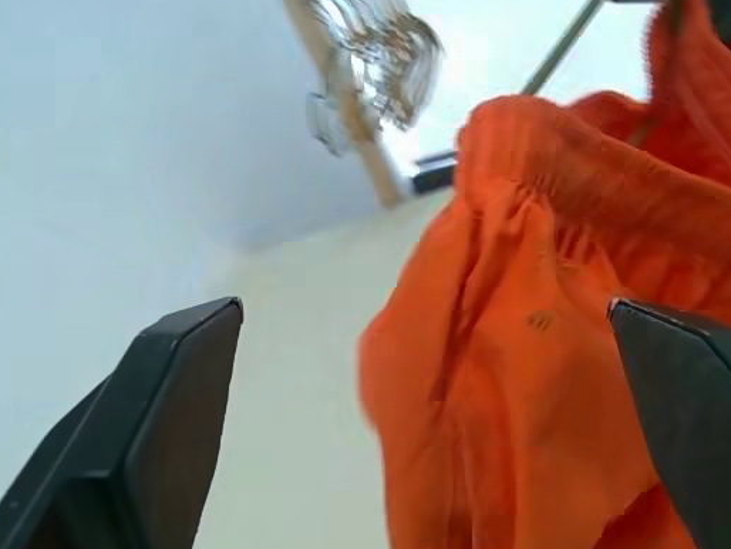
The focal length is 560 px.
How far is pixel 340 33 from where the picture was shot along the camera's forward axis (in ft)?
2.507

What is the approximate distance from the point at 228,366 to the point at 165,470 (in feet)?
0.097

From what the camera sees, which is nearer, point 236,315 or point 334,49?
point 236,315

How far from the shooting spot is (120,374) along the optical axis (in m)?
0.072

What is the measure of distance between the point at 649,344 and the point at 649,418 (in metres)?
0.013

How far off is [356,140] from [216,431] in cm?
63.1

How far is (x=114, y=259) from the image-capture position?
679mm

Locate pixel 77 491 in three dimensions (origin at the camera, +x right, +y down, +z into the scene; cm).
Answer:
(-3.1, 2.4, 6.1)

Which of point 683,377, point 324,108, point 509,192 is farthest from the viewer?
point 324,108

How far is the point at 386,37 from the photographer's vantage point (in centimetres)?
77.3

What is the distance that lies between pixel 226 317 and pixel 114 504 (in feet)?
0.124

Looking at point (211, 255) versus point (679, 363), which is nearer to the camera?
point (679, 363)

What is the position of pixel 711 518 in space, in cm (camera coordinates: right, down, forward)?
(4.8, 3.4, 7.6)

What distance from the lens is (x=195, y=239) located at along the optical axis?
31.88 inches

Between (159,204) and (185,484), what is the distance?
0.750m

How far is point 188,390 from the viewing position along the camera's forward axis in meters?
0.076

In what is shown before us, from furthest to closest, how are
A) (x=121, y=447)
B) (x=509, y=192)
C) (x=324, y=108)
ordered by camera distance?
(x=324, y=108) → (x=509, y=192) → (x=121, y=447)

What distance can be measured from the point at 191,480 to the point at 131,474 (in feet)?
0.054

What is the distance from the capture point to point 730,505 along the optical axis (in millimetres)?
72

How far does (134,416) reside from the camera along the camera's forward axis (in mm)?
66

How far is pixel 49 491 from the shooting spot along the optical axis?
0.059 meters

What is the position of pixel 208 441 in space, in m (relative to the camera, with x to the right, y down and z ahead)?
(-0.024, 0.025, 0.085)

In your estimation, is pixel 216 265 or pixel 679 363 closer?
pixel 679 363
